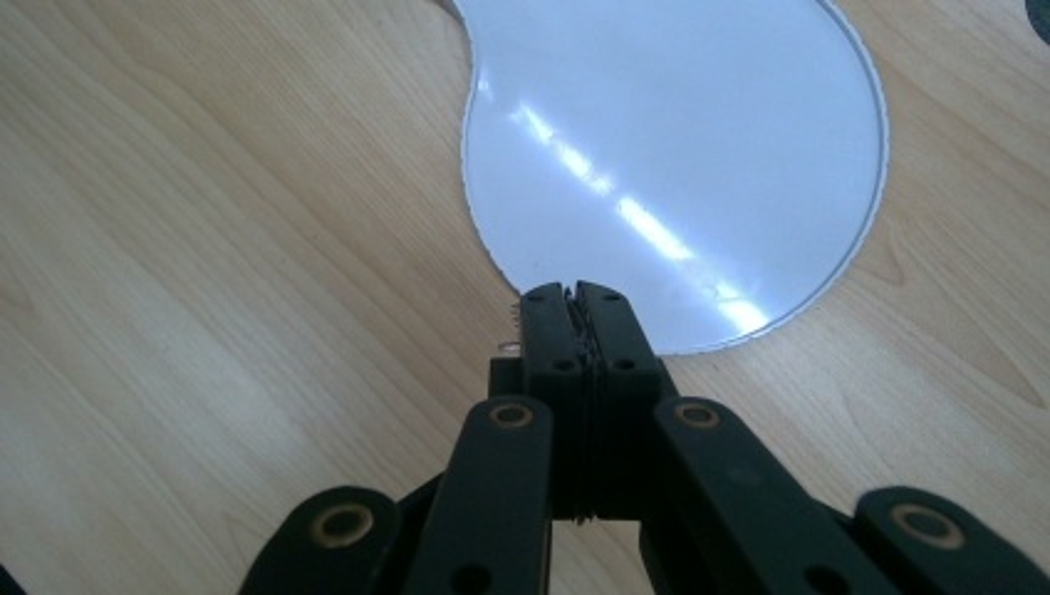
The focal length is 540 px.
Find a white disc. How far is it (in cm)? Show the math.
Location: (677, 127)
Edge pixels: (466, 177), (885, 177)
Apparent size = 885 - 466 = 419 px
Actual size ≈ 16.6 cm
Distance from the camera = focal length * actual size / apparent size = 540 * 16.6 / 419 = 21.4 cm
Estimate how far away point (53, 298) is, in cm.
25.8
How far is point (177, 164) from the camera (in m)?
0.252
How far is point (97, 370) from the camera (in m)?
0.255
